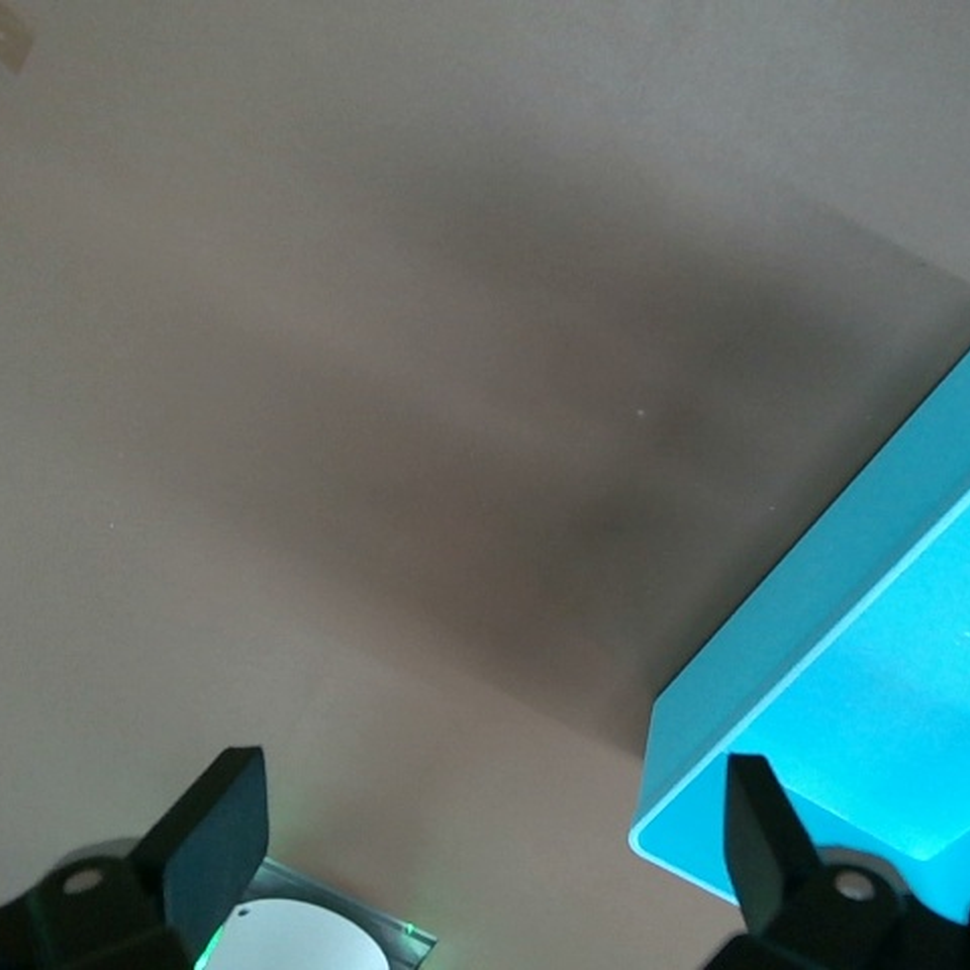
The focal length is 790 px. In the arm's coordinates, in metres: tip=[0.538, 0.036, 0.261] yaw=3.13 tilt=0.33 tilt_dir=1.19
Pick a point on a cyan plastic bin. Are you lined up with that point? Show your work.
Cyan plastic bin: pixel (960, 677)
Going straight down, the gripper lands at: (591, 390)
Offset right in the picture ≈ 0.216 m
Offset up in the picture ≈ -0.167 m
Picture right, in the arm's axes = (cos(yaw), sin(yaw)) = (cos(3.13), sin(3.13)) = (-1.000, 0.012)
Picture up, in the arm's axes = (-sin(yaw), cos(yaw)) = (-0.012, -1.000)
Move = offset right * picture right + offset up * picture up = 0.216 * (-1.000, 0.012) + (-0.167) * (-0.012, -1.000) = (-0.214, 0.170) m
New position = tip + move = (0.538, 0.036) + (-0.214, 0.170) = (0.324, 0.206) m
Length of the move = sqrt((-0.214)^2 + 0.170^2) = 0.273 m
Lined up (within 0.02 m)? 0.273 >= 0.02, so no
